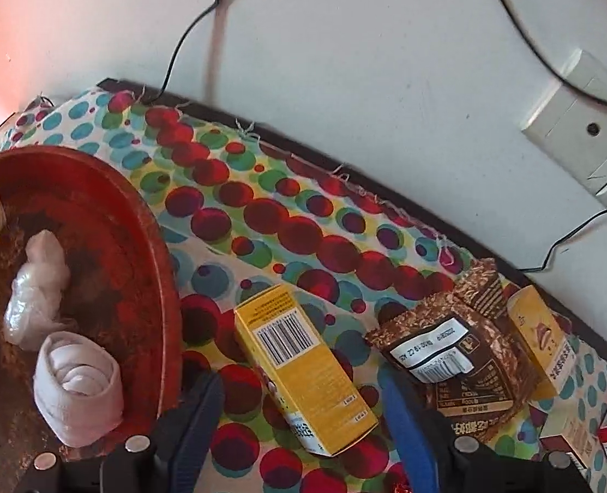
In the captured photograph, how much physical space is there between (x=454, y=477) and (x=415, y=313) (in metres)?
0.149

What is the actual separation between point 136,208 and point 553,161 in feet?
0.990

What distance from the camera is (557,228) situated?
0.789ft

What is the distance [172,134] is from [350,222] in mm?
179

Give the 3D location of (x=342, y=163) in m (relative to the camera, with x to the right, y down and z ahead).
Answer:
(0.036, -0.077, 0.305)

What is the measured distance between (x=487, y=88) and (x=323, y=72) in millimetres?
129

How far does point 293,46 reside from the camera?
23.8 centimetres

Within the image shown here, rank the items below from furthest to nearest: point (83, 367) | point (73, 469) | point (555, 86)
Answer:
point (555, 86), point (83, 367), point (73, 469)

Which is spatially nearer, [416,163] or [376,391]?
[376,391]

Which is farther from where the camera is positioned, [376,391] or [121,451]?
[376,391]

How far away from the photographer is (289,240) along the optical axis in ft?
0.813

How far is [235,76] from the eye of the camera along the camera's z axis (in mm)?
281

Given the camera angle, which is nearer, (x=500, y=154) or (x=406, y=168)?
(x=500, y=154)

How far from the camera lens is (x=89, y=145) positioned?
259mm

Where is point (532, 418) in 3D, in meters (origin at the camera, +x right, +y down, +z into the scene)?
(0.199, 0.140, 0.210)

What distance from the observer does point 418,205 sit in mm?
300

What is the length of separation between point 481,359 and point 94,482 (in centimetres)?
18.9

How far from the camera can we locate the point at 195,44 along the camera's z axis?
266 millimetres

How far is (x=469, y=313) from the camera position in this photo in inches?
7.38

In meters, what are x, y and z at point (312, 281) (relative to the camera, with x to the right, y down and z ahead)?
(0.006, 0.025, 0.234)

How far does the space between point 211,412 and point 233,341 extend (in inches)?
4.35

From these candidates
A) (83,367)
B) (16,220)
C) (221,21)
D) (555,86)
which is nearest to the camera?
(83,367)

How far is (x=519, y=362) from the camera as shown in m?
0.164
